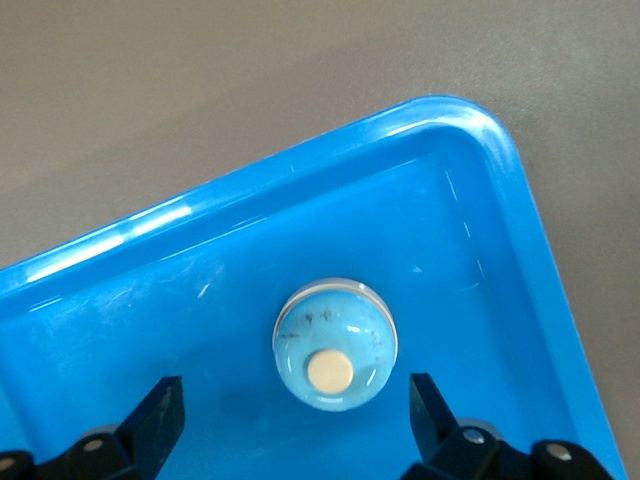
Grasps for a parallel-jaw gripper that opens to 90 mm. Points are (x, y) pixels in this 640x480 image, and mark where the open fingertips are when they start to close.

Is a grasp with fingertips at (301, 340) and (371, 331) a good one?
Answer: No

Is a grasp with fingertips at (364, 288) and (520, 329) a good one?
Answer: No

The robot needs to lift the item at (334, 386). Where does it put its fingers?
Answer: [[260, 326], [414, 349]]

